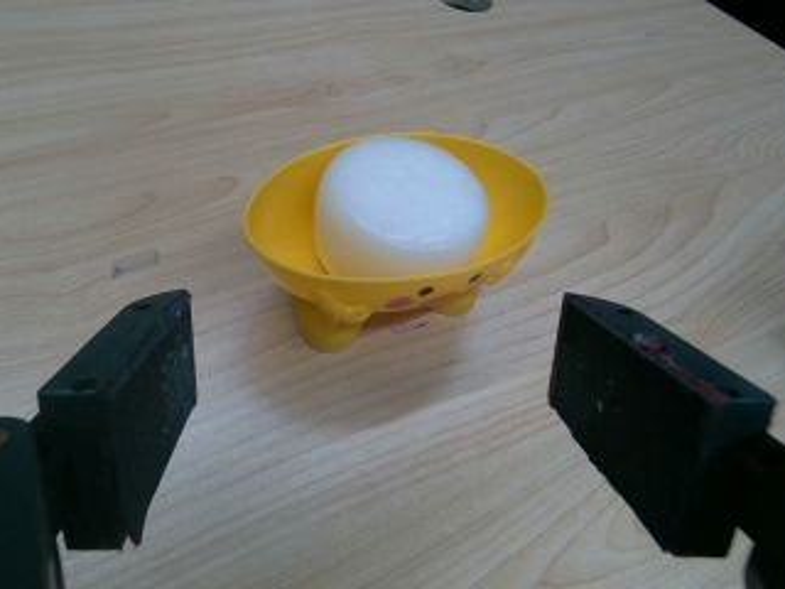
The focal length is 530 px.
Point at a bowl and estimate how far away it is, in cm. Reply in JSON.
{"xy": [285, 219], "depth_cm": 21.1}
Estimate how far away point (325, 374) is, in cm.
21.9
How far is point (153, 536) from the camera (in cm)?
17.6
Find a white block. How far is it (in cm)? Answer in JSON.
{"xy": [398, 207], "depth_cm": 19.0}
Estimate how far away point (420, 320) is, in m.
0.242
